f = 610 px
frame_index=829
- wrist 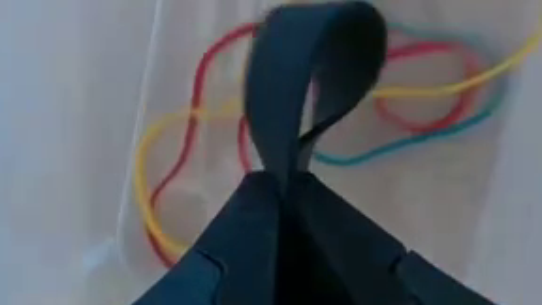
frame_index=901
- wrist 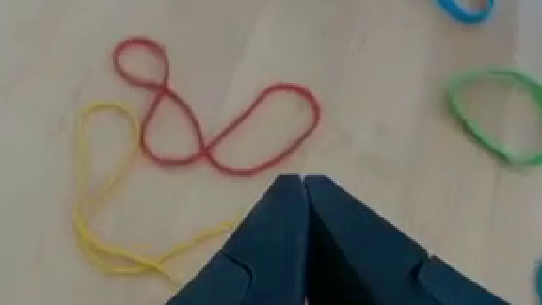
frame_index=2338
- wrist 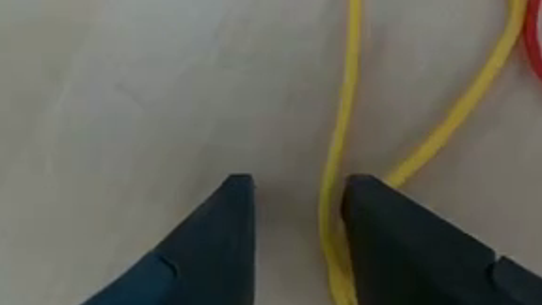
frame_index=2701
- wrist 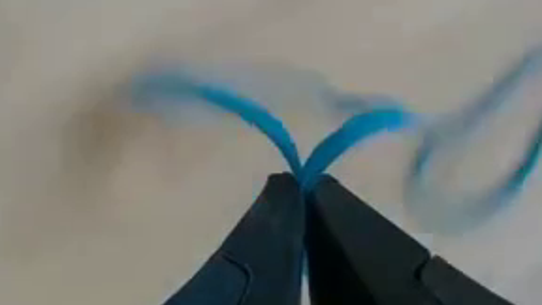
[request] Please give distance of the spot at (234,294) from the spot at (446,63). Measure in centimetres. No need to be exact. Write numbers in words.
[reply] Eighteen centimetres
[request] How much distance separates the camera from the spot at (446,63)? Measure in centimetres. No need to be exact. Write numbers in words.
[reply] Twenty-two centimetres
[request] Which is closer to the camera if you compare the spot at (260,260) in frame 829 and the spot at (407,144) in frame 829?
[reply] The spot at (260,260) in frame 829
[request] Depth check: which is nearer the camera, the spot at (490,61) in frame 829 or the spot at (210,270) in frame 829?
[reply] The spot at (210,270) in frame 829
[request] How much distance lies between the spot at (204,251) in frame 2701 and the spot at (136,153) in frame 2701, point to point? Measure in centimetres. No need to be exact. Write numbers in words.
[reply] Four centimetres
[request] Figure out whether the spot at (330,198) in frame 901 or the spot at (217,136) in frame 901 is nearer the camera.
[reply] The spot at (330,198) in frame 901
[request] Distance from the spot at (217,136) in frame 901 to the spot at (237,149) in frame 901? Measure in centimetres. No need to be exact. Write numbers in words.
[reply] One centimetre
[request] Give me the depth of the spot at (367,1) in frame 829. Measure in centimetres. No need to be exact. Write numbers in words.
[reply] Eighteen centimetres
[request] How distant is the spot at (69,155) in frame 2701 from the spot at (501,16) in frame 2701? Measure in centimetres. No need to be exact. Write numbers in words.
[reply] Sixteen centimetres
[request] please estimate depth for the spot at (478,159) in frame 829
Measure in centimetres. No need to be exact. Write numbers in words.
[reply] Nineteen centimetres
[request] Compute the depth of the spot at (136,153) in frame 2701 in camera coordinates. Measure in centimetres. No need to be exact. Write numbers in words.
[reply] Twenty-two centimetres
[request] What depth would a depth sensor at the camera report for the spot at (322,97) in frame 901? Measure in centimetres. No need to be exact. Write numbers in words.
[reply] Thirty-one centimetres
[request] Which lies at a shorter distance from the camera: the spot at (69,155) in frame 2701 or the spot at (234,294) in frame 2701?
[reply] The spot at (234,294) in frame 2701
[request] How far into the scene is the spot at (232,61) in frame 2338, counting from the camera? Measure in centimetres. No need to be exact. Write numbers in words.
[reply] Eleven centimetres
